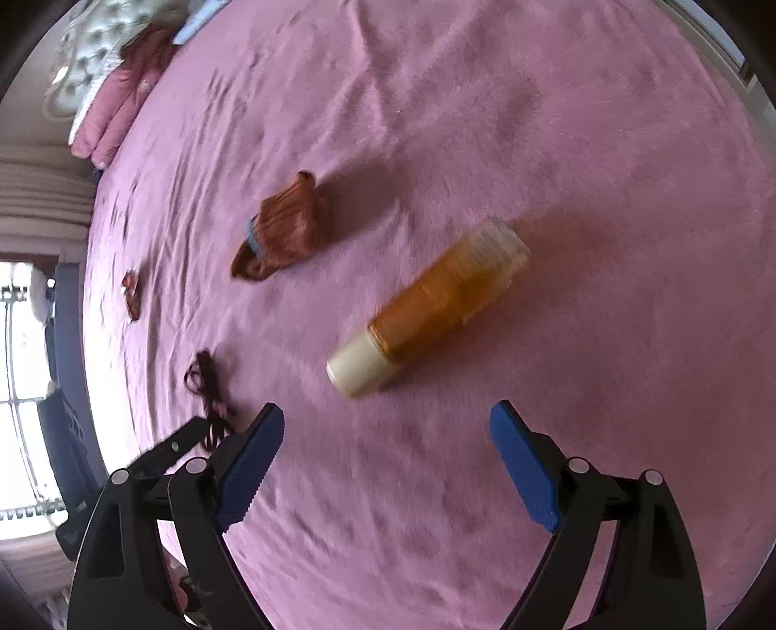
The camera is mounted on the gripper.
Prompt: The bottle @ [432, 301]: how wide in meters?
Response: Around 0.031 m across.

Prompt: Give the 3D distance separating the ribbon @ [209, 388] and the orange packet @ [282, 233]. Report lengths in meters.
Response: Roughly 0.175 m in a straight line.

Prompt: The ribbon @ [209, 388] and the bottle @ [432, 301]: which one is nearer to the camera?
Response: The bottle is closest.

